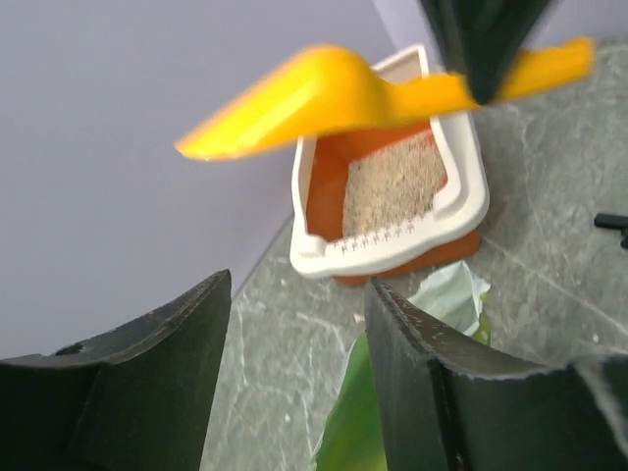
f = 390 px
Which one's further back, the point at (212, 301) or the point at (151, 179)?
the point at (151, 179)

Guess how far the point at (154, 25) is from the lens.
approximately 610 millimetres

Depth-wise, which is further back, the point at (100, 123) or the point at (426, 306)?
the point at (100, 123)

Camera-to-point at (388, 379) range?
approximately 104 millimetres

